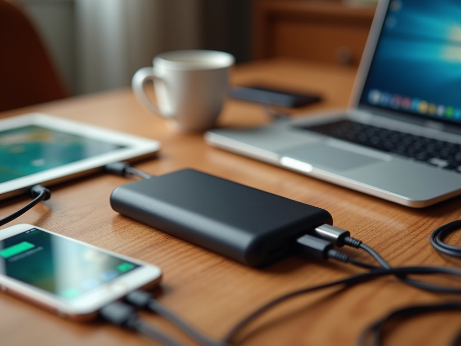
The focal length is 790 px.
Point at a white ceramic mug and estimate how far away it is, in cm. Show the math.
Position in the image: (187, 87)
Opposite edges: (135, 93), (227, 82)
Apparent size = √((227 - 135)² + (93 - 82)²) = 93 px
Actual size ≈ 9.8 cm
Depth = focal length · actual size / apparent size = 790 · 9.8 / 93 = 83.2 cm
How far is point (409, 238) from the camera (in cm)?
60.6
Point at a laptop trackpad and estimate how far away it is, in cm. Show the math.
Position in the image: (332, 157)
Opposite edges: (283, 153), (381, 160)
Apparent size = √((381 - 283)² + (160 - 153)²) = 98 px
Actual size ≈ 9.1 cm
Depth = focal length · actual size / apparent size = 790 · 9.1 / 98 = 73.4 cm
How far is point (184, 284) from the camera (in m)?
0.549
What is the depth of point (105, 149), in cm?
75.9
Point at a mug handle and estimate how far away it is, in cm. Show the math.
Position in the image: (140, 85)
Opposite edges: (141, 68), (150, 110)
Apparent size = √((150 - 141)² + (110 - 68)²) = 43 px
Actual size ≈ 4.5 cm
Depth = focal length · actual size / apparent size = 790 · 4.5 / 43 = 82.7 cm
